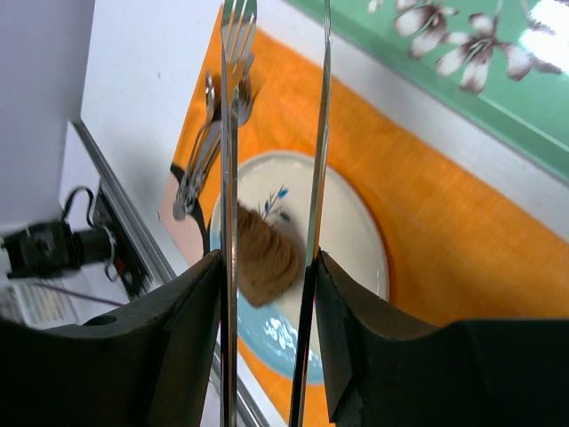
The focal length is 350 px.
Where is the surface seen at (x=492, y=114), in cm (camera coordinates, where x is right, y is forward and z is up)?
(11.9, 19.7, 6.0)

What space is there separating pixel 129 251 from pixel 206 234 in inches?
9.26

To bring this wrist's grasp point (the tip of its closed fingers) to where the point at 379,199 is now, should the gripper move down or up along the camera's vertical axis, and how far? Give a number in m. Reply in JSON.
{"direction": "up", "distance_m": 0.030}

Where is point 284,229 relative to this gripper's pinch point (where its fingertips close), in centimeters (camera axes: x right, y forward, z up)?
(0.6, 16.3, 0.7)

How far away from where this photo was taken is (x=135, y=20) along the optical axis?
18.87 inches

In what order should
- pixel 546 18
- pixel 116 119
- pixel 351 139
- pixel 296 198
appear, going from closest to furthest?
pixel 546 18 < pixel 351 139 < pixel 296 198 < pixel 116 119

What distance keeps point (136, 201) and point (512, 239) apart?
19.85 inches

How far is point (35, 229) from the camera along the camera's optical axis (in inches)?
19.77

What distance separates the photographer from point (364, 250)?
257 mm

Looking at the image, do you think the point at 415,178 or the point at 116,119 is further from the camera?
the point at 116,119

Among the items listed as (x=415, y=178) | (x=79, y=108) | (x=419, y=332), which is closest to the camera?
(x=419, y=332)

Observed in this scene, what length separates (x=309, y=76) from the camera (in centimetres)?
27.7

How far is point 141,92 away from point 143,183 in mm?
131

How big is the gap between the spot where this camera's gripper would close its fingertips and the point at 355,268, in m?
0.131

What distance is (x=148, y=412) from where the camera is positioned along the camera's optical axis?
0.231ft

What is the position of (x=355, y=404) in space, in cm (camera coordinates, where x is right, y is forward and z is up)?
(1.4, 7.0, -3.7)

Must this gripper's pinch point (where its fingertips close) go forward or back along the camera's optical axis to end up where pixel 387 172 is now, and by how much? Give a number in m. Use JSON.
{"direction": "forward", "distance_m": 0.091}

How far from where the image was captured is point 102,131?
1.995 feet

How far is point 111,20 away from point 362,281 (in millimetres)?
552

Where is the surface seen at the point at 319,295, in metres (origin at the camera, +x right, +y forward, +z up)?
(0.012, 0.124, -0.027)

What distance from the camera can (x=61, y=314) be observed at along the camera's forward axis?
0.849m

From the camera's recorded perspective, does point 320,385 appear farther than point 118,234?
No

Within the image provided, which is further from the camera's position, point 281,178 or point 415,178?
point 281,178

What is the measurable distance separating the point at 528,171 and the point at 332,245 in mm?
140

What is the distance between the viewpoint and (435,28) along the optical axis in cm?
21.2

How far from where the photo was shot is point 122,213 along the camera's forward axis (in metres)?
0.578

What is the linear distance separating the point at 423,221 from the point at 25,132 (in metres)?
0.776
